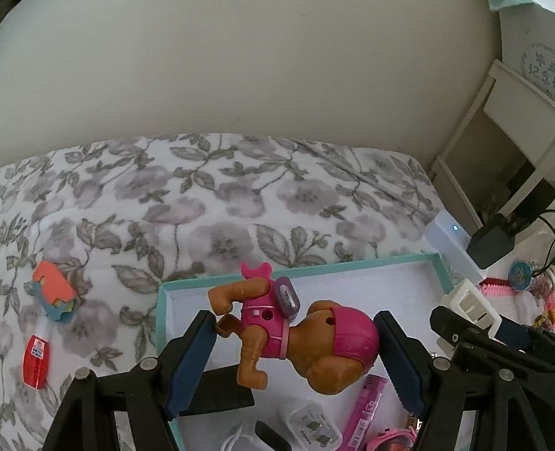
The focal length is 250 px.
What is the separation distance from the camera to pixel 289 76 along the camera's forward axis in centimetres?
33.1

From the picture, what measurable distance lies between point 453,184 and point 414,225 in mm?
212

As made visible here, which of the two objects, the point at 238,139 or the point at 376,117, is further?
the point at 376,117

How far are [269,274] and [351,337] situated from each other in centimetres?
4.8

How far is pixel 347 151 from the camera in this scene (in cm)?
37.7

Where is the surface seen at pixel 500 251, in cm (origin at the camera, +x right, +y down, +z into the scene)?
(27.3, 2.3, 21.1)

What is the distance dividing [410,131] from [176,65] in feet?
1.411

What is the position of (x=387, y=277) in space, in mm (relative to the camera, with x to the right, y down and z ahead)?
(118, 54, 243)

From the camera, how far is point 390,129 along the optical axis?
1.356ft

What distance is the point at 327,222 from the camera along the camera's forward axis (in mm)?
281

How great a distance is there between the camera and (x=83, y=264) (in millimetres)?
200

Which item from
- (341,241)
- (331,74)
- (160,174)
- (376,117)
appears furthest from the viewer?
(376,117)

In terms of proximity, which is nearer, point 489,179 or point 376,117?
point 376,117

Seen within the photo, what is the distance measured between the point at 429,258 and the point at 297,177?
7.60 inches

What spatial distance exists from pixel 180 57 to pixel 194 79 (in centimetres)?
4.6

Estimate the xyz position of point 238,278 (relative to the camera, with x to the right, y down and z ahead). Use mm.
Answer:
(-32, 42, 196)

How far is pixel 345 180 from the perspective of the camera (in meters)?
0.333

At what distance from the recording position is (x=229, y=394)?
12.6 cm

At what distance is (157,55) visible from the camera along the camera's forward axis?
270 mm

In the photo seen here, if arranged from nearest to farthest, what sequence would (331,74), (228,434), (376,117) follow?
(228,434)
(331,74)
(376,117)

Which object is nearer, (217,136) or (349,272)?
(349,272)

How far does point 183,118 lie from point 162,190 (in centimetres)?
15.6

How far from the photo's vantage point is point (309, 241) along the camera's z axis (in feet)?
0.822
